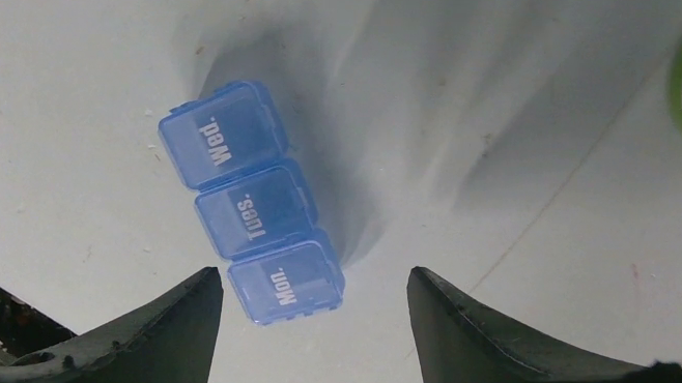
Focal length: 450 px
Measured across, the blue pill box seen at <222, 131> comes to 28 mm.
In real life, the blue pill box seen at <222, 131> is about 40 mm long.
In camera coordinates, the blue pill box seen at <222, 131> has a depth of 148 mm.
